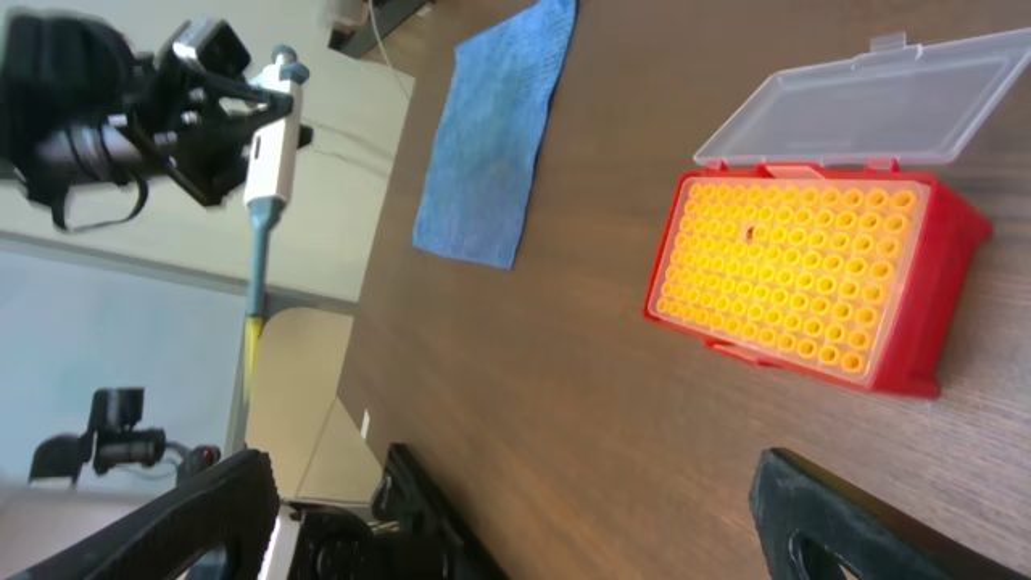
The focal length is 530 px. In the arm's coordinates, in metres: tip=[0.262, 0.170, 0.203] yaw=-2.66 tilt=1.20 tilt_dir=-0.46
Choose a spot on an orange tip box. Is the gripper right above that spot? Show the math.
Orange tip box: pixel (814, 256)
Going straight down, the gripper lands at: (968, 488)
Gap right in the picture ≈ -0.013 m
Gap up in the picture ≈ 0.090 m
Picture right, in the arm's axes = (cos(yaw), sin(yaw)) = (cos(-2.66), sin(-2.66)) = (-0.886, -0.463)
Picture up, in the arm's axes = (-sin(yaw), cos(yaw)) = (0.463, -0.886)
Move = gap right × picture right + gap up × picture up = -0.013 × (-0.886, -0.463) + 0.090 × (0.463, -0.886) = (0.053, -0.074) m
Goal = tip + move = (0.262, 0.170) + (0.053, -0.074) = (0.315, 0.096) m
Distance to move = √(0.053² + (-0.074)²) = 0.091 m
Lined up (within 0.02 m)? 0.091 ≥ 0.02, so no
